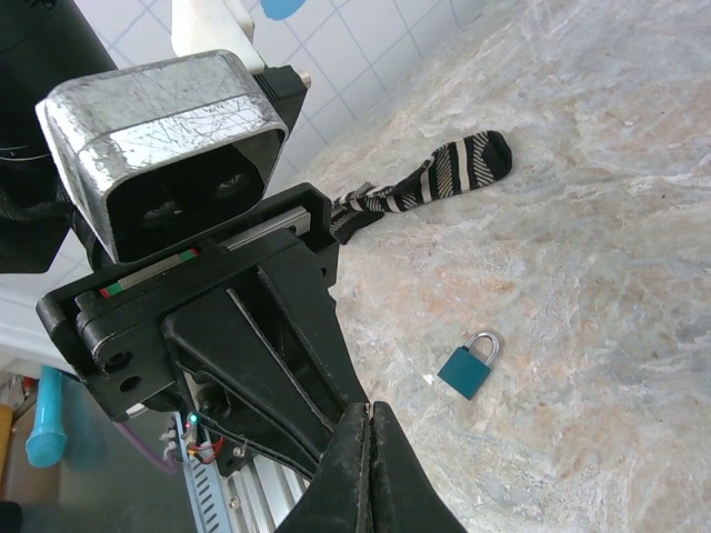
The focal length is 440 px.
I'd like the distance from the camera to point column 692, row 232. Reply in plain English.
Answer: Depth: 36.7 centimetres.
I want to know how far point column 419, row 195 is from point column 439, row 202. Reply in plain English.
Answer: About 2.6 centimetres.
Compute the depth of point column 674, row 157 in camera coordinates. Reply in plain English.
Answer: Approximately 40.7 centimetres.
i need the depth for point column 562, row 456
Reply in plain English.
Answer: 33.4 centimetres.
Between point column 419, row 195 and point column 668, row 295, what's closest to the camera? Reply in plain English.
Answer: Point column 668, row 295 is nearer.
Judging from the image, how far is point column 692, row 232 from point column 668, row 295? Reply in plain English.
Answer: Somewhere around 6.3 centimetres.
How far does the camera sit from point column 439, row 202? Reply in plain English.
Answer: Roughly 52.6 centimetres from the viewpoint.
